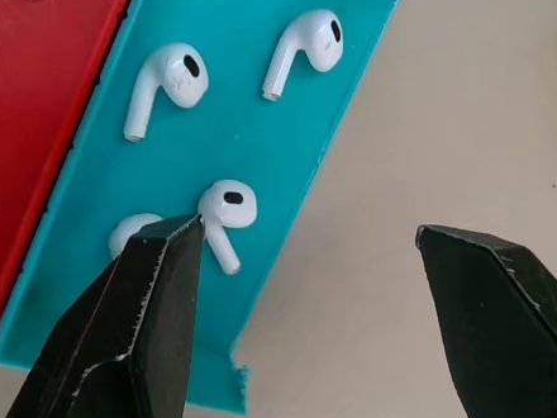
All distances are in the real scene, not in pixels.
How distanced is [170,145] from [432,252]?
0.272 feet

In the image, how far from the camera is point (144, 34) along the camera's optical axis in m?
0.14

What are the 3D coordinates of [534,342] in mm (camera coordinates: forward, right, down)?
(66, 34, 18)

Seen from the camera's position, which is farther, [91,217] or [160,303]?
[91,217]

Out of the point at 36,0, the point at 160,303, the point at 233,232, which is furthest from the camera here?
the point at 233,232

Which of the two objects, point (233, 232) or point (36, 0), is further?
point (233, 232)

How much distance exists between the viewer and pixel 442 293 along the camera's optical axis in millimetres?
95

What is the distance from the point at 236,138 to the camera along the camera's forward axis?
0.15m

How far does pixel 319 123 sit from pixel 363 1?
0.04 metres

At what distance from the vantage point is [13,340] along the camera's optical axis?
122mm

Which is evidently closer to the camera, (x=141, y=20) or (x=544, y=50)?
(x=141, y=20)

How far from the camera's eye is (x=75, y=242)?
0.14 metres

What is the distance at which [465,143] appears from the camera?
0.589 ft

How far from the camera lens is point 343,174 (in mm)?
167

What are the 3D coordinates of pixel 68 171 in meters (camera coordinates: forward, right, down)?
(0.128, -0.054, -0.010)

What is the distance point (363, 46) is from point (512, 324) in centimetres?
11.4

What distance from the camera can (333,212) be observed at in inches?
6.63

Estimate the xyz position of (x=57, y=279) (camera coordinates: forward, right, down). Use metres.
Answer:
(0.142, -0.063, 0.020)

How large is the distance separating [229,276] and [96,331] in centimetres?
9.9

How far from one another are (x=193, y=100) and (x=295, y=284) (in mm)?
69

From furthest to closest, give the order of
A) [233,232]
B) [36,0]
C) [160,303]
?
[233,232] → [36,0] → [160,303]

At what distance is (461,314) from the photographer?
86 mm

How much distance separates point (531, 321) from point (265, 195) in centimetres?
10.3
